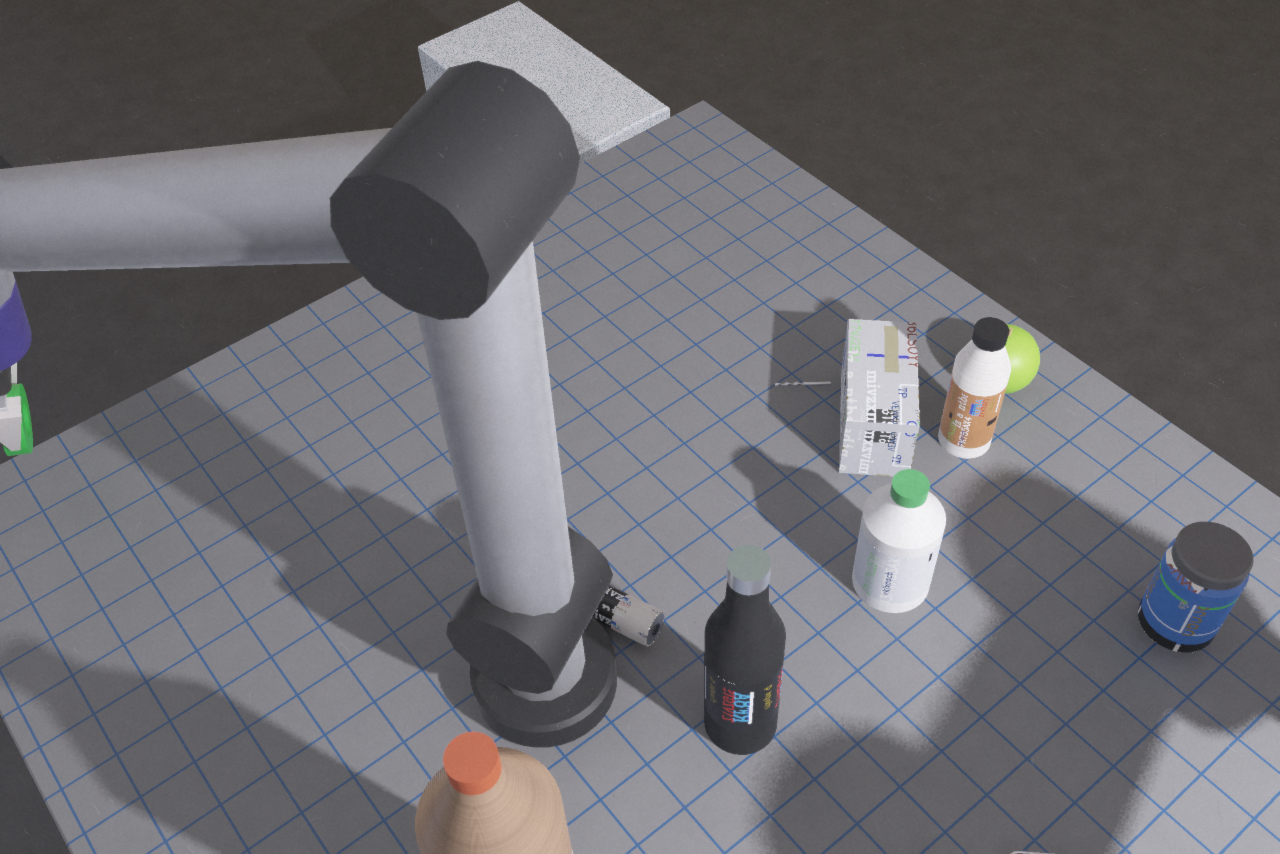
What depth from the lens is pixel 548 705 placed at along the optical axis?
3.300 ft

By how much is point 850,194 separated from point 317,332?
5.404 feet

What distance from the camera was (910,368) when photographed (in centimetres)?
116.9

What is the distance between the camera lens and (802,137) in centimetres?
285.5

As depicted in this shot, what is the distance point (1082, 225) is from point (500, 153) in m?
2.263

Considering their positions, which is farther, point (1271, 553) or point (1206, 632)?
point (1271, 553)

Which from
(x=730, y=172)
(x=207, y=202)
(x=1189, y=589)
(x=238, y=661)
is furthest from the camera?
(x=730, y=172)

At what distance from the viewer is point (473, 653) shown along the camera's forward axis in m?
0.951

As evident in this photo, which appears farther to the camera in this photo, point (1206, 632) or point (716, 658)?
point (1206, 632)

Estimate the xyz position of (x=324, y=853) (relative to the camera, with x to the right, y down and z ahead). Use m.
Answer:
(-0.244, 0.330, 0.970)

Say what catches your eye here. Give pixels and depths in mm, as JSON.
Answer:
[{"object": "box", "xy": [879, 397], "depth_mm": 1147}, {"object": "jar", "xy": [1195, 586], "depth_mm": 987}]

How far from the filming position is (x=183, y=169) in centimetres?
72.5

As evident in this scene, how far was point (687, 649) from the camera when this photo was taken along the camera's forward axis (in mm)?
1074

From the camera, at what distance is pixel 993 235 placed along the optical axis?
2.618 m

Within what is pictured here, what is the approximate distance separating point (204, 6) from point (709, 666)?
295.6 cm

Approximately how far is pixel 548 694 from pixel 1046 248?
1.919 metres

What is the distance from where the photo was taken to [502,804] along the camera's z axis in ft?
2.291

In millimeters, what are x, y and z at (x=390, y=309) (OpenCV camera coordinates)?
(-270, -127, 1357)
